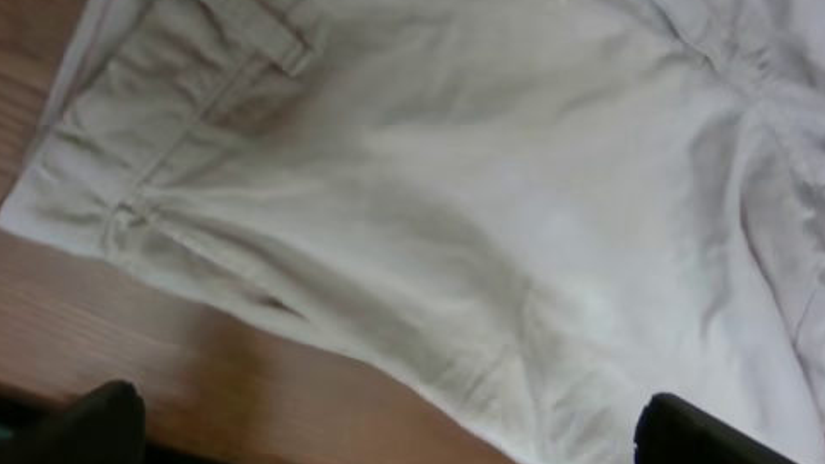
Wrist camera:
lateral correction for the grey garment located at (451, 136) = right 2.6 centimetres
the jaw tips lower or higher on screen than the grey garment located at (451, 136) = lower
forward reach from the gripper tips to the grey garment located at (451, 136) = 17.5 centimetres
